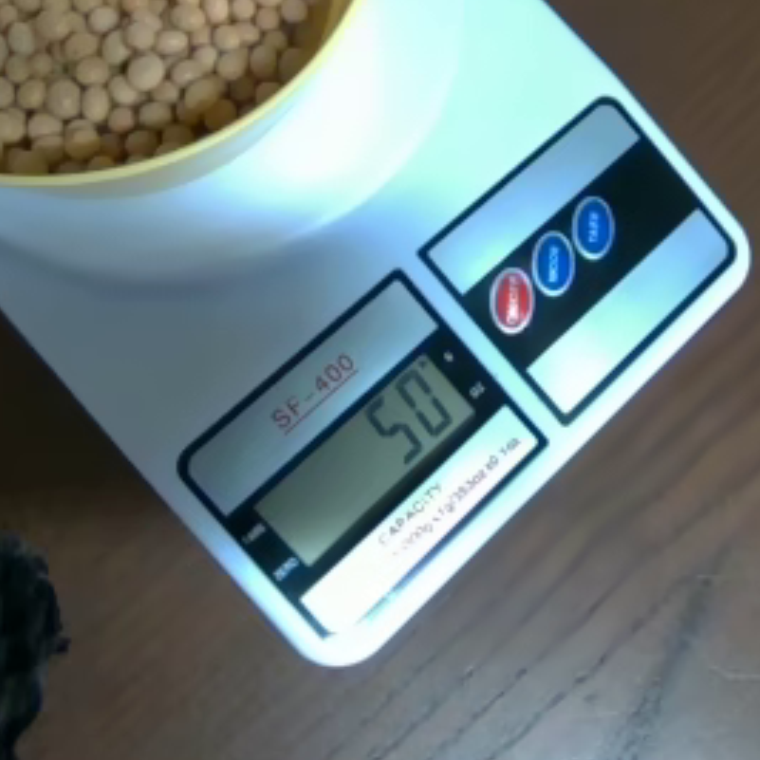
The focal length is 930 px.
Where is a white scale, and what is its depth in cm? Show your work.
Location: (354, 325)
Endpoints: (105, 430), (571, 33)
Apparent size = √((571 - 105)² + (430 - 33)²) = 612 px
Actual size ≈ 15.1 cm
Distance = focal length × actual size / apparent size = 930 × 15.1 / 612 = 22.9 cm
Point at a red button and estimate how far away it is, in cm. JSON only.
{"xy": [510, 291], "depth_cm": 22.8}
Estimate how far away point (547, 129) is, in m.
0.238
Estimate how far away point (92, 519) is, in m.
0.216
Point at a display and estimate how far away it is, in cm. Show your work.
Location: (417, 411)
Endpoints: (280, 533), (450, 381)
Apparent size = √((450 - 280)² + (533 - 381)²) = 228 px
Actual size ≈ 5.1 cm
Distance = focal length × actual size / apparent size = 930 × 5.1 / 228 = 20.8 cm
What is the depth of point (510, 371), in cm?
22.4
